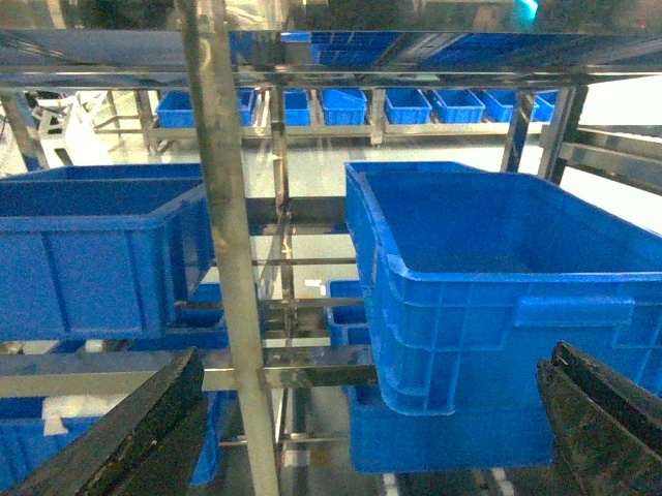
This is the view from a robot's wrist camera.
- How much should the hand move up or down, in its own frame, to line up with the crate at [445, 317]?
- 168 mm down
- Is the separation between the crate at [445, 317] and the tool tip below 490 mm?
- Yep
